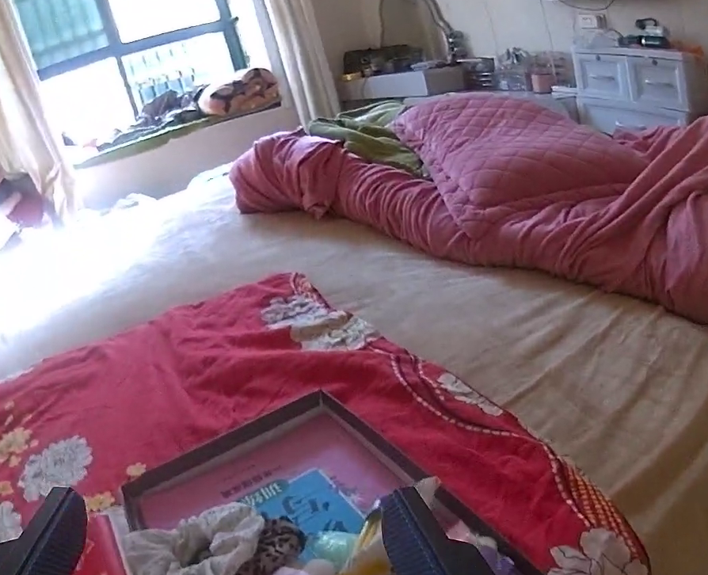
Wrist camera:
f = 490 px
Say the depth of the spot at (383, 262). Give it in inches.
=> Looks like 33.9 inches.
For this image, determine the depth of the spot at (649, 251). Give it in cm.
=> Looks like 60.3 centimetres.
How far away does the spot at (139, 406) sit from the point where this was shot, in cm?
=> Its depth is about 55.7 centimetres.
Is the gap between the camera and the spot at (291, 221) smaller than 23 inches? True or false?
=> false
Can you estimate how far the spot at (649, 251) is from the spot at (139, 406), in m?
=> roughly 0.723 metres
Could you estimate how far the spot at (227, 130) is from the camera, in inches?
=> It's about 118.3 inches away.
